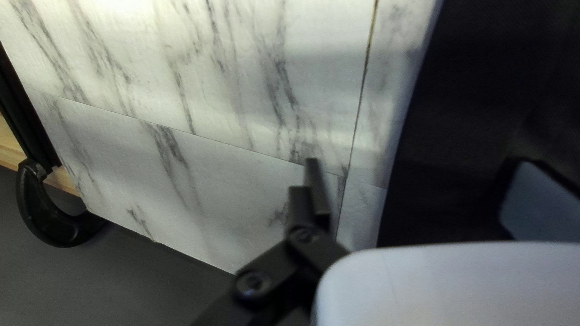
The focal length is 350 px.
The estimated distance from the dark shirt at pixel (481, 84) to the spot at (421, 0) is 4.0 cm.
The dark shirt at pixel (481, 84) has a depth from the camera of 14.3 cm.
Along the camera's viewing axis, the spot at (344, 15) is 15.1 cm out.
